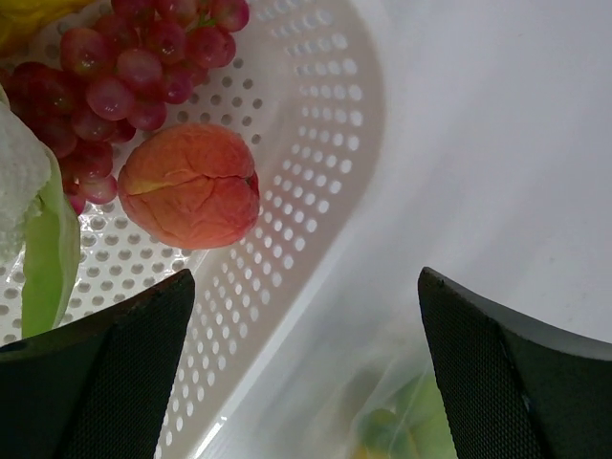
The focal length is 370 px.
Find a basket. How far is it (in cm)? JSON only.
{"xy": [300, 95], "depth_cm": 21.3}
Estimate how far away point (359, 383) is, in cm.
35.4
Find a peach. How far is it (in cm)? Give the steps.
Pixel: (187, 184)
Endpoints: (188, 123), (188, 249)
Apparent size = 249 - 123 = 126 px
Actual size: about 5.9 cm
Depth = focal length * actual size / apparent size = 370 * 5.9 / 126 = 17.3 cm
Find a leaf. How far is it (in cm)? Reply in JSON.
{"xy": [52, 229], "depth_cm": 13.9}
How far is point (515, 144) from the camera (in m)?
0.313
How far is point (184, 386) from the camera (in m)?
0.220
